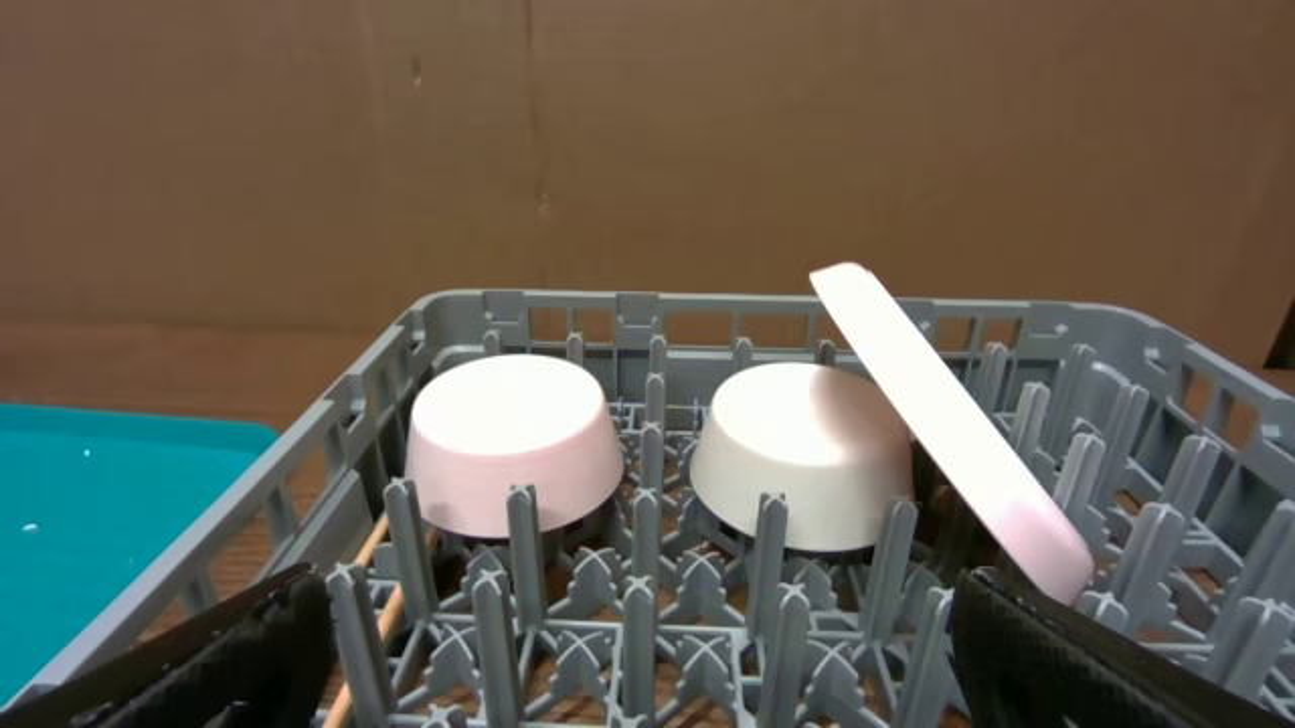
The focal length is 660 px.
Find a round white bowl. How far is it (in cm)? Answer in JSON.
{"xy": [510, 427], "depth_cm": 32.0}
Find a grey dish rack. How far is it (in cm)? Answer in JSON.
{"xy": [699, 615], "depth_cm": 32.9}
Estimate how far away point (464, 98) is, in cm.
56.8
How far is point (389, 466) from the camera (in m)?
0.392
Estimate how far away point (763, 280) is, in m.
0.617
